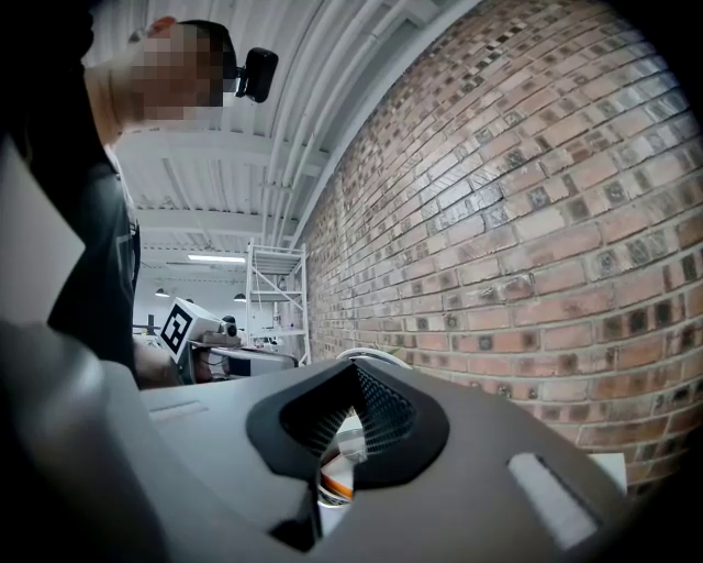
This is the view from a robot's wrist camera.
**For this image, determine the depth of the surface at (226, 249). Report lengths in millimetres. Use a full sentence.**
In this image, the depth of the surface at (226, 249) is roughly 3594 mm.

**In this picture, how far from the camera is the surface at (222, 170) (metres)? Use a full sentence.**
The camera is separated from the surface at (222, 170) by 1.544 m.

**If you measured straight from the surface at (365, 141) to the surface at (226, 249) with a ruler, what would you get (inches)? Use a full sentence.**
The surface at (226, 249) lies at a distance from the surface at (365, 141) of about 169.3 in.

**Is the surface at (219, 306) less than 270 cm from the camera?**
No

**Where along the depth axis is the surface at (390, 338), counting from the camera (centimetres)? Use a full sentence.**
The surface at (390, 338) lies at roughly 64.5 cm from the camera.

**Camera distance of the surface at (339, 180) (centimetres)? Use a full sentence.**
The camera sees the surface at (339, 180) at a depth of 114.0 cm.

